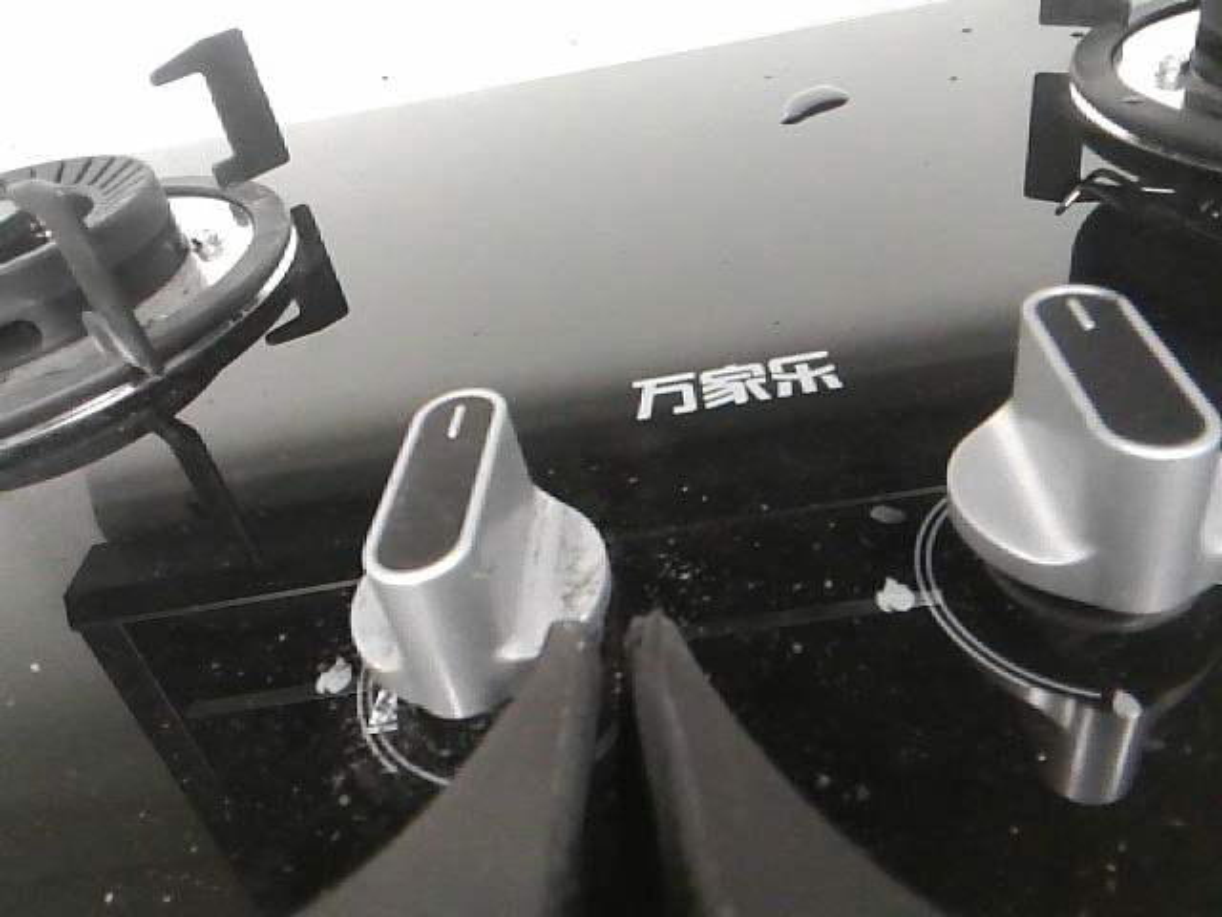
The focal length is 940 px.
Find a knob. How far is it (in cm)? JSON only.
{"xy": [478, 558], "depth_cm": 13.6}
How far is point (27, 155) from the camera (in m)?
0.552
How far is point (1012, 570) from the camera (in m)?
0.149
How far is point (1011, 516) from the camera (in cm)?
14.8
